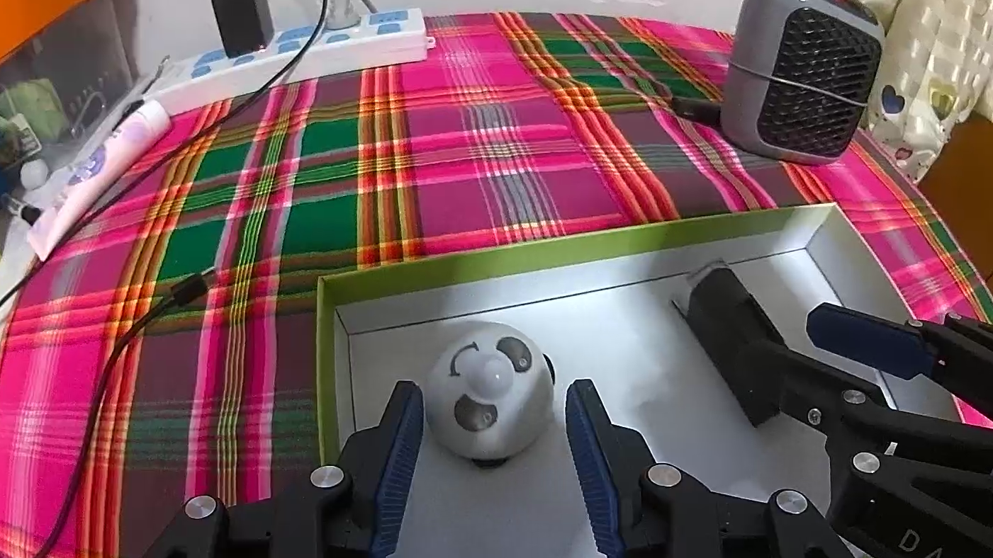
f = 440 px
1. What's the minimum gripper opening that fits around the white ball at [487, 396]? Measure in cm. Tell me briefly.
Around 4.3 cm across.
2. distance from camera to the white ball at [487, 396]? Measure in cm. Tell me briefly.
Roughly 12.6 cm from the viewpoint.
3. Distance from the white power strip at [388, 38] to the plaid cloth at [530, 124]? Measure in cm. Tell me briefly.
About 14.4 cm.
